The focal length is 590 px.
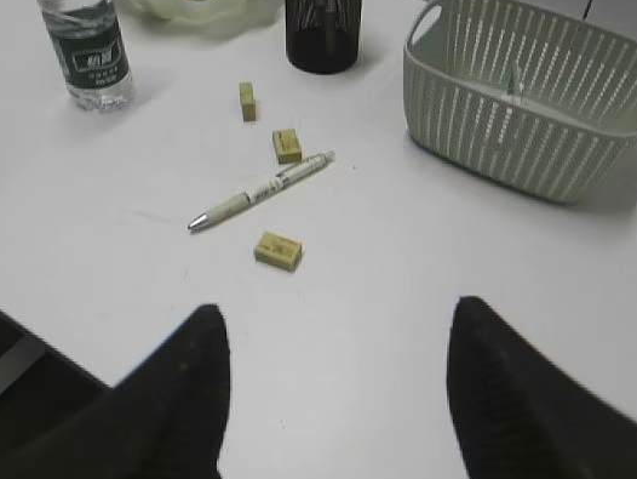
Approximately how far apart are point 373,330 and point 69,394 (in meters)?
0.888

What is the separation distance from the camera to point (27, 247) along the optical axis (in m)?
0.467

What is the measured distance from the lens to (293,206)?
49.5 cm

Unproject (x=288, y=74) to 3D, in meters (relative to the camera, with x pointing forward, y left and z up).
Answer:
(0.610, 0.030, 0.170)

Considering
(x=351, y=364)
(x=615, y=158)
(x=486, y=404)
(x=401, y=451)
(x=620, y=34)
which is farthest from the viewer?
(x=620, y=34)

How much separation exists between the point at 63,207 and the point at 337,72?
0.295 m

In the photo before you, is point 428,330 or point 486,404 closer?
point 486,404

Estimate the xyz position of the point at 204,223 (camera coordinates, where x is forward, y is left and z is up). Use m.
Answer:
(0.477, 0.091, 0.013)

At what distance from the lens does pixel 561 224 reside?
0.485 m

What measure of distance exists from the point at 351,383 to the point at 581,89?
0.363m

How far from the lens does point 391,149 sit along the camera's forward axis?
0.541 m

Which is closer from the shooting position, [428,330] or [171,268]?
[428,330]

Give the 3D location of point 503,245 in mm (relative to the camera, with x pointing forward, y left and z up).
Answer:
(471, -148, -5)

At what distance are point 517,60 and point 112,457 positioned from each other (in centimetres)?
58.1

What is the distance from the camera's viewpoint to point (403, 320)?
1.397 ft

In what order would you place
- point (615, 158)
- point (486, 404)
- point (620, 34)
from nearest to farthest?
point (486, 404)
point (615, 158)
point (620, 34)

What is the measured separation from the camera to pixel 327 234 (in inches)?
18.77

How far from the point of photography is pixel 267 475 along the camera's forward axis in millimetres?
361

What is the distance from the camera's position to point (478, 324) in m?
0.104

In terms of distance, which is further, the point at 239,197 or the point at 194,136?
the point at 194,136

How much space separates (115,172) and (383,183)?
22.9 cm

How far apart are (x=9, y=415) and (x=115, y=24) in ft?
2.780

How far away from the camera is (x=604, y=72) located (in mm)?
528
